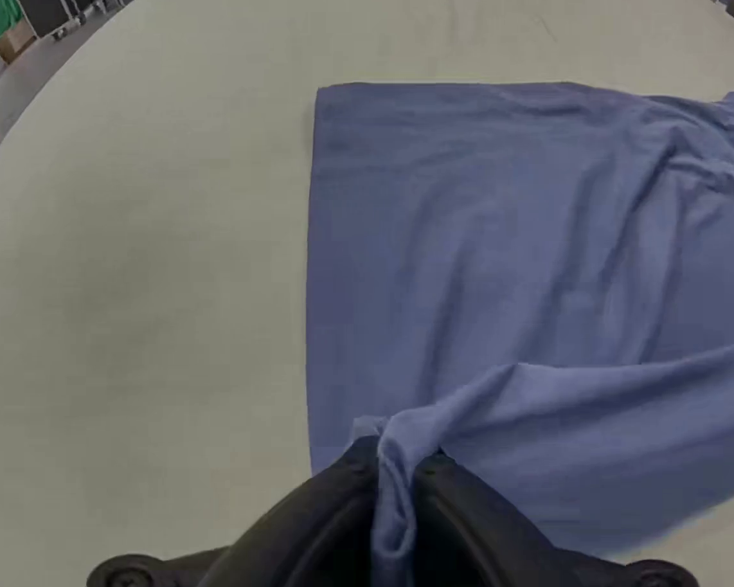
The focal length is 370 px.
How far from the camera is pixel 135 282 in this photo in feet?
0.866

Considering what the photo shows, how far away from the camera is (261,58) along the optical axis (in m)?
0.393

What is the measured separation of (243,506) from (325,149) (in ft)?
0.901

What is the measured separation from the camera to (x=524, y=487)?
155 millimetres

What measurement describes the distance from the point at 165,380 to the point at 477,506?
221 mm

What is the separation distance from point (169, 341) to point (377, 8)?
51.5 centimetres

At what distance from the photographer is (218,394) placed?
0.218 meters

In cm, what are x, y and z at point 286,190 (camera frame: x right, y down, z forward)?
(-6.5, -8.2, 28.2)

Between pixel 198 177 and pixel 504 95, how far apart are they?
0.997 ft

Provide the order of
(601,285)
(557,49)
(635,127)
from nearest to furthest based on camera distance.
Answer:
(601,285), (635,127), (557,49)

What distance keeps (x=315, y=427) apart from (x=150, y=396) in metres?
0.123

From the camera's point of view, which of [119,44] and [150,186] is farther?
[119,44]

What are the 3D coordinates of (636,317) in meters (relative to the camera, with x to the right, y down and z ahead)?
(0.187, 0.018, 0.209)

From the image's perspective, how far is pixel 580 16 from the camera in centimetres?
40.2

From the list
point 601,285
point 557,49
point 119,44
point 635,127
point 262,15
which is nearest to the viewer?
point 601,285

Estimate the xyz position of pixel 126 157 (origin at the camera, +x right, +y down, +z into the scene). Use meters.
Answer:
(-0.276, -0.152, 0.343)

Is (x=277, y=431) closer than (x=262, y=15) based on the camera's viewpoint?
Yes

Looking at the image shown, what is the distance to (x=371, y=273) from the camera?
240mm

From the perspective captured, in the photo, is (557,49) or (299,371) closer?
(299,371)

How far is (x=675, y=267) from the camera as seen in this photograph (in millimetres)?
215

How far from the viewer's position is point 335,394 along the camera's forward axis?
21.0cm

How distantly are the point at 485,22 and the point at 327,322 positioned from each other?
1.506ft

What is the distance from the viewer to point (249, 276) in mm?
251
